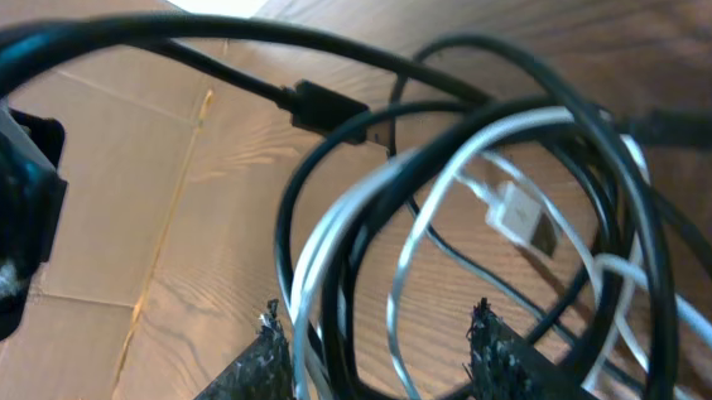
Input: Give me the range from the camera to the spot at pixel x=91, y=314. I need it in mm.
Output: About 757 mm from the camera.
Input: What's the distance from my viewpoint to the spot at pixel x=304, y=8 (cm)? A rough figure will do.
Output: The depth is 56 cm.
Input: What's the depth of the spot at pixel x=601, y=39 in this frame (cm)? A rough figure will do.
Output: Approximately 19 cm.
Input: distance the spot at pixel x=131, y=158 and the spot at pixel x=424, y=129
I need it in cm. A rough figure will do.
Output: Straight line: 71 cm.
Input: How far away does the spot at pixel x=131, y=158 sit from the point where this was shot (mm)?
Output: Maybe 804 mm.
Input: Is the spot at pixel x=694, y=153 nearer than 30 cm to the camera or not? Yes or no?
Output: yes
